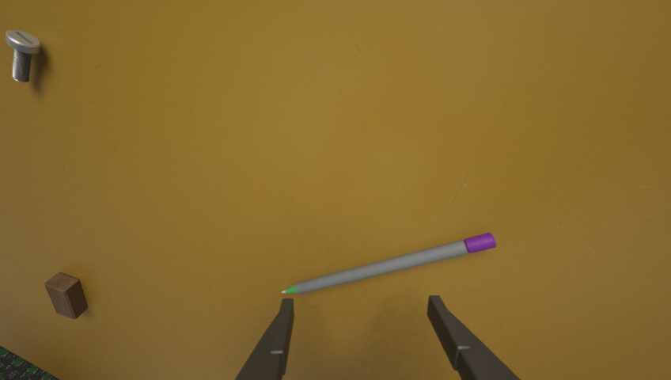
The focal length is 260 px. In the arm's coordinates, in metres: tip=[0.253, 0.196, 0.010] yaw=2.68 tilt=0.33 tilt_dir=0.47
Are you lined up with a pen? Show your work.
Pen: pixel (397, 263)
Going straight down, the gripper lands at: (366, 249)
Error right in the image ~ 0.019 m
Error up in the image ~ -0.002 m
Image right, in the arm's axes = (cos(yaw), sin(yaw)) = (cos(2.68), sin(2.68)) = (-0.895, 0.445)
Image up, in the arm's axes = (-sin(yaw), cos(yaw)) = (-0.445, -0.895)
Move = error right * image right + error up * image up = 0.019 * (-0.895, 0.445) + (-0.002) * (-0.445, -0.895) = (-0.016, 0.010) m
Goal = tip + move = (0.253, 0.196) + (-0.016, 0.010) = (0.237, 0.206) m
Distance to move = sqrt((-0.016)**2 + 0.010**2) = 0.019 m
Lined up (within 0.02 m)? 0.019 < 0.02, so yes
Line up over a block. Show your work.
Block: pixel (66, 295)
Going straight down, the gripper lands at: (366, 249)
Error right in the image ~ -0.269 m
Error up in the image ~ -0.091 m
Image right, in the arm's axes = (cos(yaw), sin(yaw)) = (cos(2.68), sin(2.68)) = (-0.895, 0.445)
Image up, in the arm's axes = (-sin(yaw), cos(yaw)) = (-0.445, -0.895)
Move = error right * image right + error up * image up = -0.269 * (-0.895, 0.445) + (-0.091) * (-0.445, -0.895) = (0.281, -0.038) m
Goal = tip + move = (0.253, 0.196) + (0.281, -0.038) = (0.534, 0.158) m
Distance to move = sqrt(0.281**2 + (-0.038)**2) = 0.284 m
Lined up before the move (within 0.02 m)? 0.284 >= 0.02, so no
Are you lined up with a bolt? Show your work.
Bolt: pixel (22, 52)
Going straight down, the gripper lands at: (366, 249)
Error right in the image ~ -0.180 m
Error up in the image ~ 0.109 m
Image right, in the arm's axes = (cos(yaw), sin(yaw)) = (cos(2.68), sin(2.68)) = (-0.895, 0.445)
Image up, in the arm's axes = (-sin(yaw), cos(yaw)) = (-0.445, -0.895)
Move = error right * image right + error up * image up = -0.180 * (-0.895, 0.445) + 0.109 * (-0.445, -0.895) = (0.113, -0.178) m
Goal = tip + move = (0.253, 0.196) + (0.113, -0.178) = (0.366, 0.018) m
Distance to move = sqrt(0.113**2 + (-0.178)**2) = 0.211 m
Lined up (within 0.02 m)? 0.211 >= 0.02, so no
